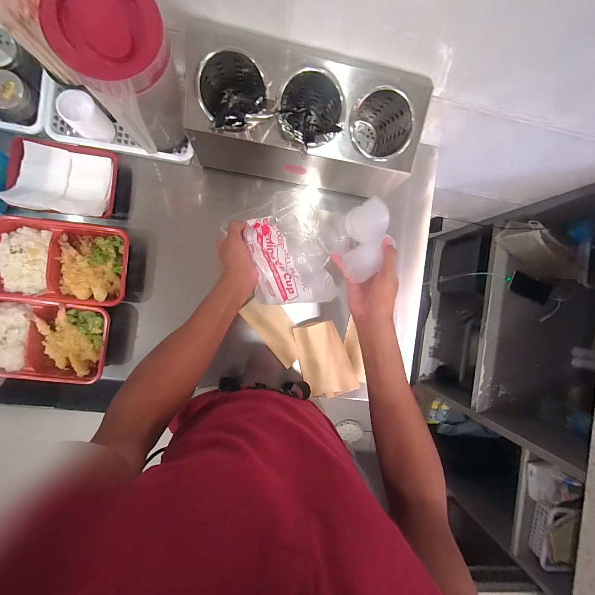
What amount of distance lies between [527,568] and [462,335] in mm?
766

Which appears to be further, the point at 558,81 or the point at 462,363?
the point at 462,363

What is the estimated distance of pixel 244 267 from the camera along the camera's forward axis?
448 millimetres

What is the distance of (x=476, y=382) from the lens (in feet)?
3.307

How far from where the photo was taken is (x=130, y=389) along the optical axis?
0.340 meters

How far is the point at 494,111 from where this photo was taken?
1.813 feet

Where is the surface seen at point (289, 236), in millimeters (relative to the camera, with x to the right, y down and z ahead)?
(-12, -96, 436)

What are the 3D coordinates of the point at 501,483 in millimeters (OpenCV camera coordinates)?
(621, 565, 848)

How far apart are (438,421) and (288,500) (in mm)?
1256

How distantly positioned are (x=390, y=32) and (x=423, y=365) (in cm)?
124.3

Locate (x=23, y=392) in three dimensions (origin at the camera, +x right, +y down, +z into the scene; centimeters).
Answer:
(-125.6, 43.4, 127.5)

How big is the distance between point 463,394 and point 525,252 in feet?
2.039

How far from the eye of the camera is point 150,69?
1.207ft

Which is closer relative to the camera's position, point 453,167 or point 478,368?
point 453,167

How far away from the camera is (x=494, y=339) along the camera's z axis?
0.989 meters

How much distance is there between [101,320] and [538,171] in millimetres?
1030

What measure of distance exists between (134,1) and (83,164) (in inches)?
11.68

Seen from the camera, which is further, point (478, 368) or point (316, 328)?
point (478, 368)

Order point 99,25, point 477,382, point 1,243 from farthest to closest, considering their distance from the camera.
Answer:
point 477,382, point 1,243, point 99,25

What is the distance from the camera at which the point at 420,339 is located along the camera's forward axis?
132.6 centimetres

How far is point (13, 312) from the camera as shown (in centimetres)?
49.7

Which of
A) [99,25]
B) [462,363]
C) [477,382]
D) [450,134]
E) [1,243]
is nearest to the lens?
[99,25]

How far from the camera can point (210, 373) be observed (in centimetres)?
60.4
